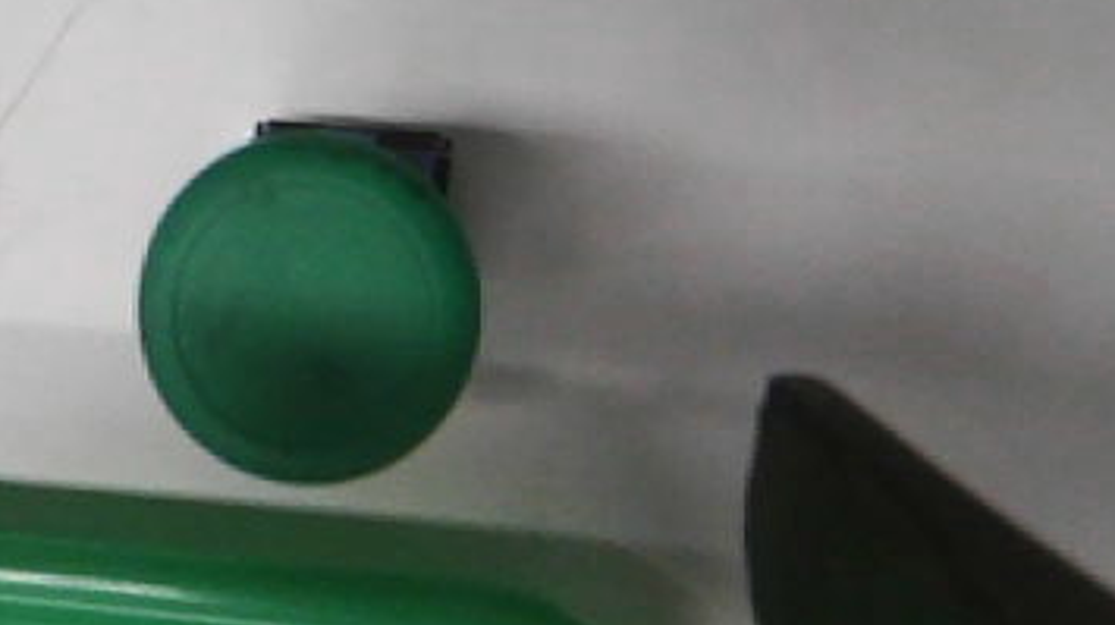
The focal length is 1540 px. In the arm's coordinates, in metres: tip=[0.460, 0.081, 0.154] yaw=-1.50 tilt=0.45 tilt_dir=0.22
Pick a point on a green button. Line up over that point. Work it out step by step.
Green button: pixel (306, 303)
Going straight down, the gripper lands at: (408, 424)
Offset right in the image ~ -0.011 m
Offset up in the image ~ 0.013 m
Image right, in the arm's axes = (cos(yaw), sin(yaw)) = (cos(-1.50), sin(-1.50)) = (0.071, -0.997)
Image up, in the arm's axes = (-sin(yaw), cos(yaw)) = (0.997, 0.071)
Move = offset right * image right + offset up * image up = -0.011 * (0.071, -0.997) + 0.013 * (0.997, 0.071) = (0.012, 0.012) m
Goal = tip + move = (0.460, 0.081) + (0.012, 0.012) = (0.472, 0.093) m
Distance to move = sqrt(0.012**2 + 0.012**2) = 0.017 m
Already lined up (within 0.02 m)? 0.017 < 0.02, so yes
